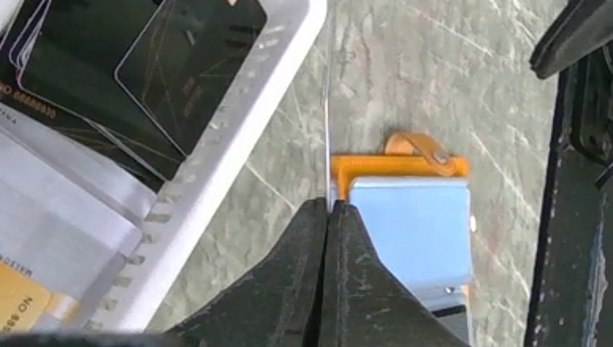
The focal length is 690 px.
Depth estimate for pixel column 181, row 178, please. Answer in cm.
Around 29.2 centimeters.
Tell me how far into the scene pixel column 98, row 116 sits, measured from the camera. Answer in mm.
It's about 261 millimeters away.
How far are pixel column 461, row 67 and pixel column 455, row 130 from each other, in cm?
Close to 4.3 centimeters.
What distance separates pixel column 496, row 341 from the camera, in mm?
Maybe 441 millimeters.
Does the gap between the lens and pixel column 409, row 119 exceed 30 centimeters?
yes
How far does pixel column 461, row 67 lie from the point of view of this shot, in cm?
It's roughly 43.7 centimeters from the lens.
